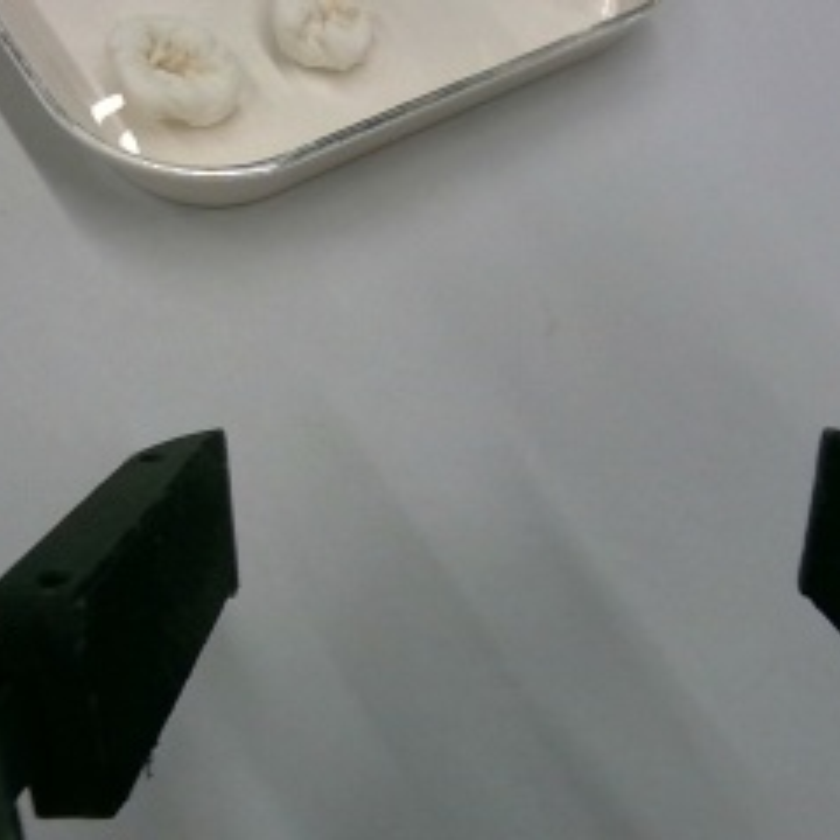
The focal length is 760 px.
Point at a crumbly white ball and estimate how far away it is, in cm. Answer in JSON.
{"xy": [176, 64], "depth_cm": 14.5}
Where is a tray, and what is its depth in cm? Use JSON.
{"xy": [460, 47], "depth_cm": 17.3}
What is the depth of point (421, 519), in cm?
13.5
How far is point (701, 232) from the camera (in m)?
0.174
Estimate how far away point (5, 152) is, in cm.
14.1
